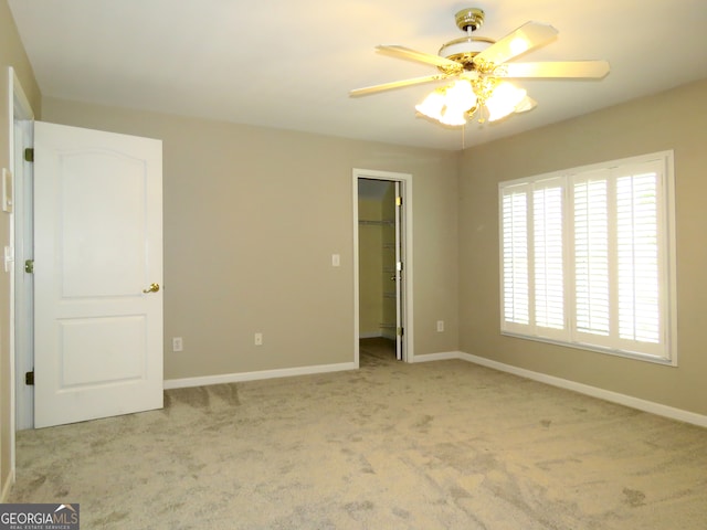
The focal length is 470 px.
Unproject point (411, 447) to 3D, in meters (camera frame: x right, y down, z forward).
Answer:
(0.35, 1.10, 2.81)

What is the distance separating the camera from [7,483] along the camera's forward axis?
2230 millimetres

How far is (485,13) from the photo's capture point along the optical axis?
239cm

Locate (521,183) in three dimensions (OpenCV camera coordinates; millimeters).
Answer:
(1640, -790, 4551)

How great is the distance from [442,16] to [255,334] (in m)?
3.10

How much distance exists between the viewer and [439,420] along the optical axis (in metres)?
3.30

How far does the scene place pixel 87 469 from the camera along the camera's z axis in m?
2.52

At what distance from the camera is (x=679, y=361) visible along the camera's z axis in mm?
3322

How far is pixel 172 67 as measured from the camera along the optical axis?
307 cm

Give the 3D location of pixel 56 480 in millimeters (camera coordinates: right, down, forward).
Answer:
(-1515, 1103, 2389)

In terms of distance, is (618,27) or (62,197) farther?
(62,197)

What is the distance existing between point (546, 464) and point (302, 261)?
2.81 m

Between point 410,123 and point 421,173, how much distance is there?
104 cm

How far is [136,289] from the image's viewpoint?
3457 mm

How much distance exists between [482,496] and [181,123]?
368 cm

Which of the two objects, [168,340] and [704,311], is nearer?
[704,311]

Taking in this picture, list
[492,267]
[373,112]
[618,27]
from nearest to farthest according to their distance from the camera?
[618,27] → [373,112] → [492,267]

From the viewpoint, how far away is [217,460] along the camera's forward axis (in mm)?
2625

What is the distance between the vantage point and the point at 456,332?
17.9 ft

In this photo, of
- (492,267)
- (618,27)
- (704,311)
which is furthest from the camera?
(492,267)

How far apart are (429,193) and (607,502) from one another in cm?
369

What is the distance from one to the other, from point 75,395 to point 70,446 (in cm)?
50

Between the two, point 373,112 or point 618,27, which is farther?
point 373,112
